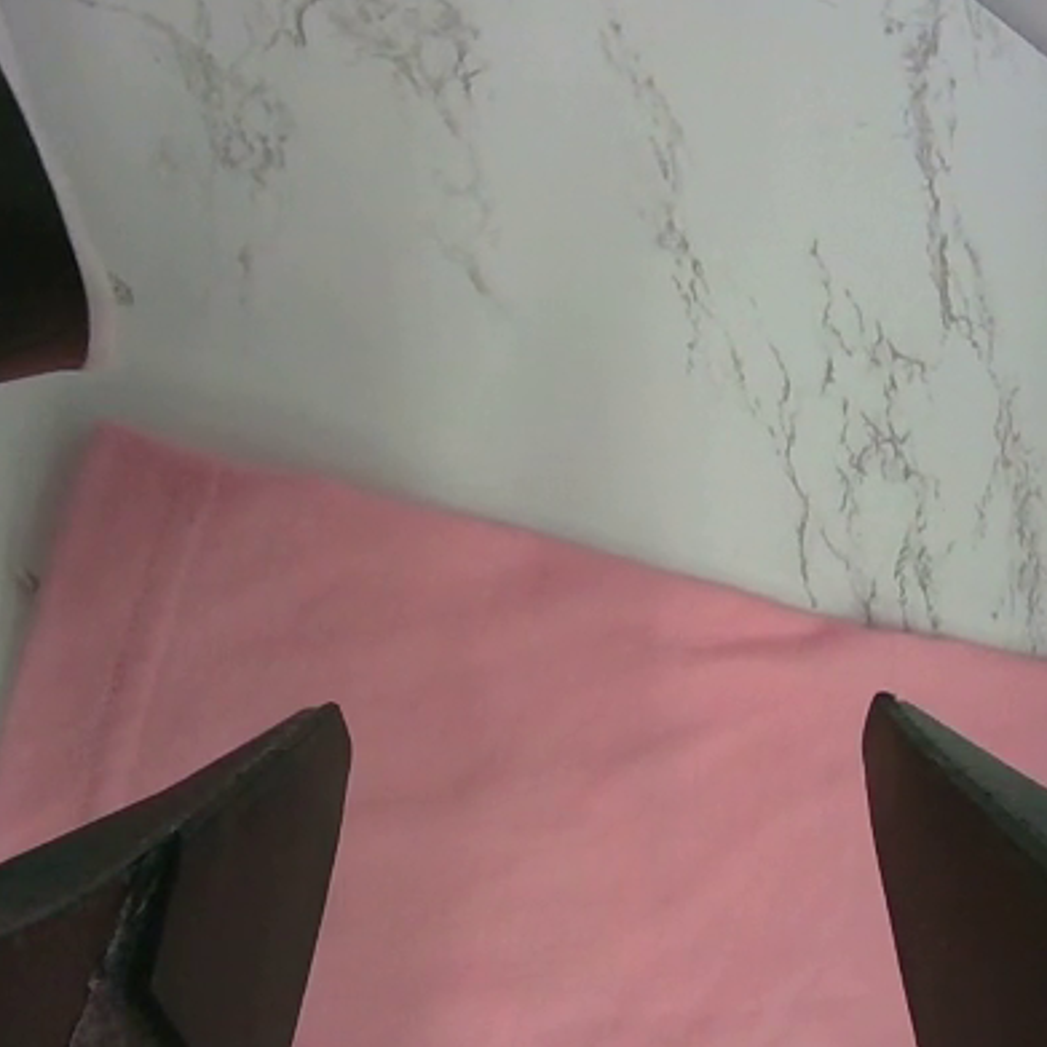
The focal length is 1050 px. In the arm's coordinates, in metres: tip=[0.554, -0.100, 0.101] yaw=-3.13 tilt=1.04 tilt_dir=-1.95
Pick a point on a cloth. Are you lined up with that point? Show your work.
Cloth: at (606, 1010)
Where the gripper would land if it went straight down: (392, 705)
Error right in the image ≈ 0.055 m
Error up in the image ≈ -0.075 m
Image right, in the arm's axes = (cos(yaw), sin(yaw)) = (cos(-3.13), sin(-3.13)) = (-1.000, -0.012)
Image up, in the arm's axes = (-sin(yaw), cos(yaw)) = (0.012, -1.000)
Move = error right × image right + error up × image up = 0.055 × (-1.000, -0.012) + (-0.075) × (0.012, -1.000) = (-0.056, 0.074) m
Target = tip + move = (0.554, -0.100) + (-0.056, 0.074) = (0.498, -0.026) m
Length of the move = √((-0.056)² + 0.074²) = 0.093 m
Lined up (within 0.02 m)? 0.093 ≥ 0.02, so no
